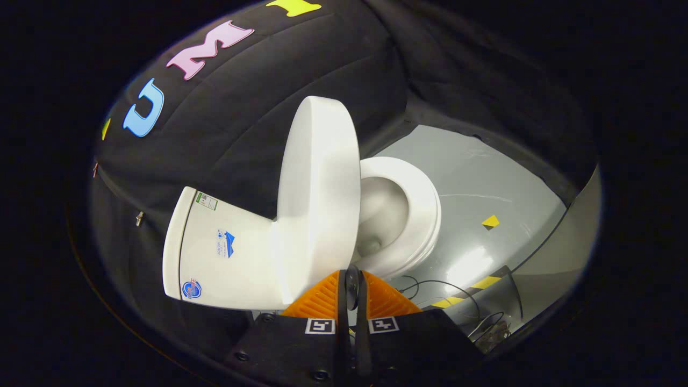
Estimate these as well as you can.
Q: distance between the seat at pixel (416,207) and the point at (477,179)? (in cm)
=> Roughly 53.9 centimetres.
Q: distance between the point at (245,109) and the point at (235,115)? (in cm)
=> Roughly 5.5 centimetres.
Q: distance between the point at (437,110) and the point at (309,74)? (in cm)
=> Roughly 70.9 centimetres.
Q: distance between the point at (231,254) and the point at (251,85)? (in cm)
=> Roughly 68.1 centimetres.
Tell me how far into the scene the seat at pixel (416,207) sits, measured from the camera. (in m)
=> That's 0.320 metres.
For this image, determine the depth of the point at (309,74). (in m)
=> The depth is 0.522 metres.
